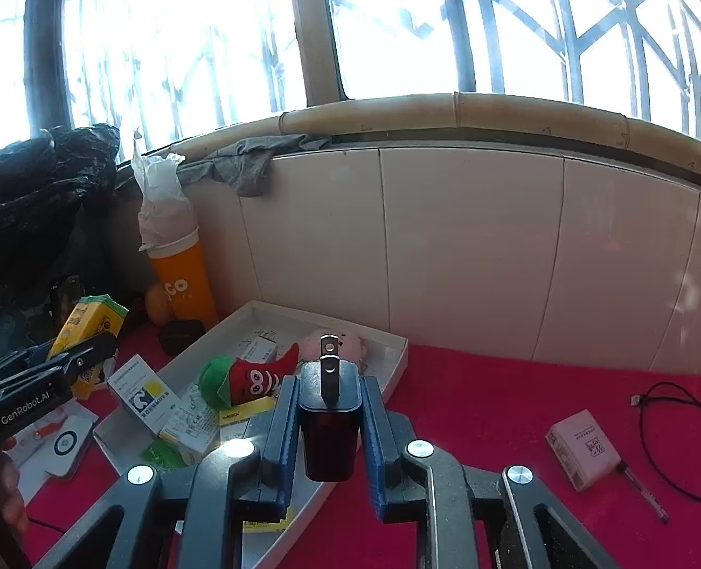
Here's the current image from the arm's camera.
Under 20 centimeters from the camera, the point at 469,427? Reply YES or NO.
Answer: NO.
What is the true 3D distance from the point at 469,427 to the pink box located at 583,449? (Unit: centimetres)
Answer: 12.5 centimeters.
Measure the point at 561,424 to the point at 568,171, straight line. (Unit: centimetres)
Answer: 25.0 centimeters.
